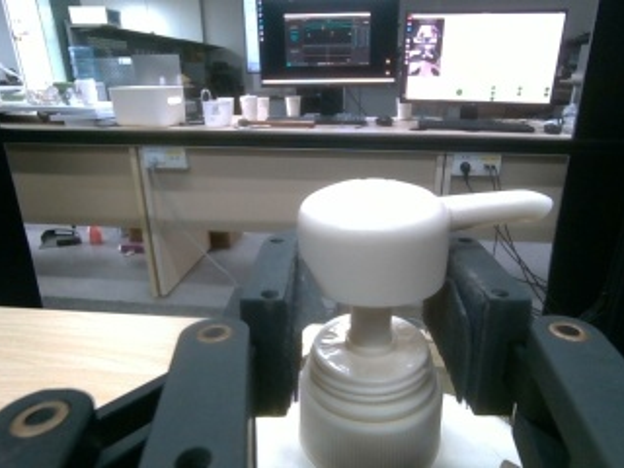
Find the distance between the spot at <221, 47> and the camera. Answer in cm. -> 459.1 cm.
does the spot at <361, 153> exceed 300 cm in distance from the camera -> Nope
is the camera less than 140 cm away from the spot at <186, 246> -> Nope
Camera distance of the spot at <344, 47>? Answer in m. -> I'd say 1.813 m.
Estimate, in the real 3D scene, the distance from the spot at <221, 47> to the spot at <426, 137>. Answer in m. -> About 4.051 m.
